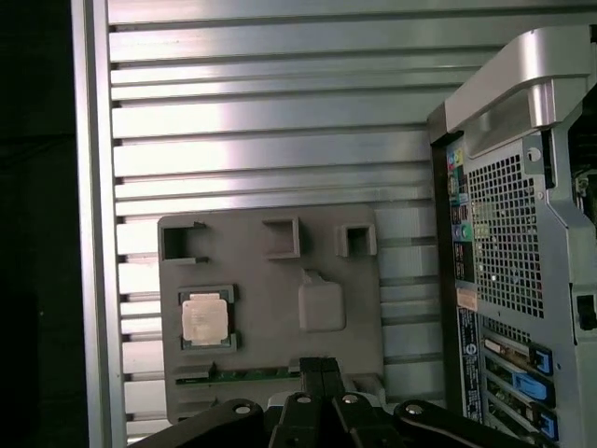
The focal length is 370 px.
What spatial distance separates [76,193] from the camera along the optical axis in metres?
1.204

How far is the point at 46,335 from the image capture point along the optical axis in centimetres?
118.3

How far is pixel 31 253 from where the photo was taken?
1.195 metres

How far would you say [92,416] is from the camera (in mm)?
369

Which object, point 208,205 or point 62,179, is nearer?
point 208,205

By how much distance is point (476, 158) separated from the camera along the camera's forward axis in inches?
12.20

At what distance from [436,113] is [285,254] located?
0.194 meters

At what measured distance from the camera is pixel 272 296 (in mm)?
370

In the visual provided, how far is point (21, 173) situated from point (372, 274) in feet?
4.277

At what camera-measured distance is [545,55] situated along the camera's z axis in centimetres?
21.5

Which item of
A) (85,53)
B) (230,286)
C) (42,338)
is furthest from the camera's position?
(42,338)

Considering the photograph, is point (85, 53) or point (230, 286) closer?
point (230, 286)

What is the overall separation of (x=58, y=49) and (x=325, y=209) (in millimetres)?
1303

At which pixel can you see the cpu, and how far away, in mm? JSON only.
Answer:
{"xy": [205, 318], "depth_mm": 353}

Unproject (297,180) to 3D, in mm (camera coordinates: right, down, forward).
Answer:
(0, -48, 381)

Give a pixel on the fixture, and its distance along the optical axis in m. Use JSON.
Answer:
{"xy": [270, 280], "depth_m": 0.370}

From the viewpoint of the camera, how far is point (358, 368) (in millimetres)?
370

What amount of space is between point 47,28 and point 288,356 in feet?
4.648

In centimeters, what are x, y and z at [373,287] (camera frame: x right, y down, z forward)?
(7.8, 6.1, 37.4)
